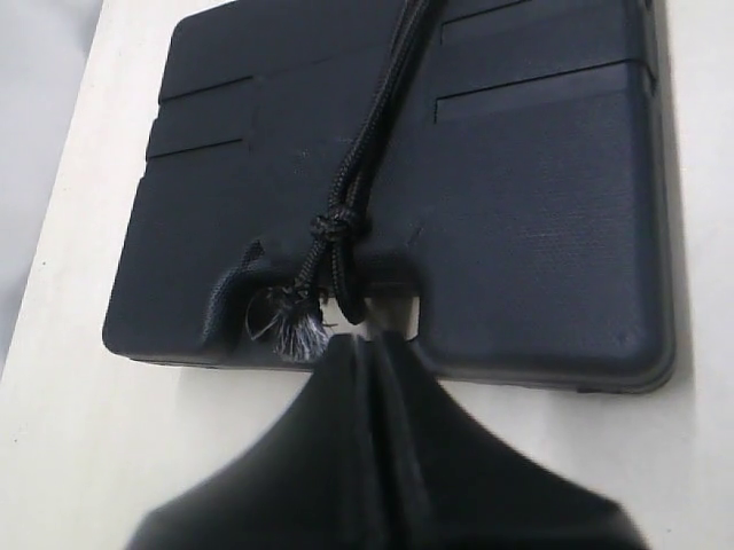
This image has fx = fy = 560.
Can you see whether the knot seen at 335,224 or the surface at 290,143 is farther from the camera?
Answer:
the surface at 290,143
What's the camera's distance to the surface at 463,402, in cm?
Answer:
24.8 centimetres
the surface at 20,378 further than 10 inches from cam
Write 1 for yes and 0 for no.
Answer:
1
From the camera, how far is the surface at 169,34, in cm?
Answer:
47.7 centimetres
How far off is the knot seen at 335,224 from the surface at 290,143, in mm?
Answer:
65 millimetres
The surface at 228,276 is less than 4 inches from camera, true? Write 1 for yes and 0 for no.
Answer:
0
